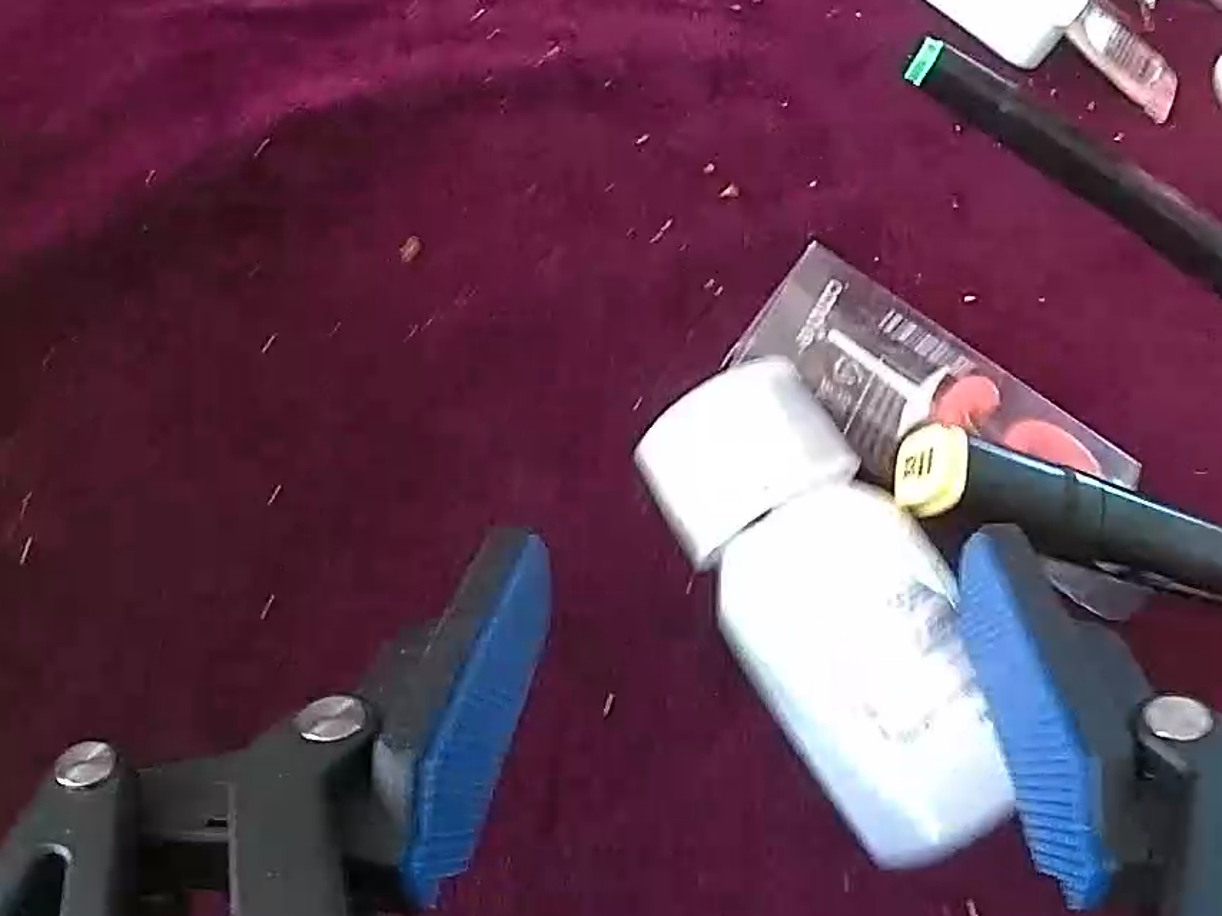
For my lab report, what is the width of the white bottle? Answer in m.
0.033 metres.
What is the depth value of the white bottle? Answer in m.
0.119 metres.
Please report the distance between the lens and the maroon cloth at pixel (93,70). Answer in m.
0.154 metres.
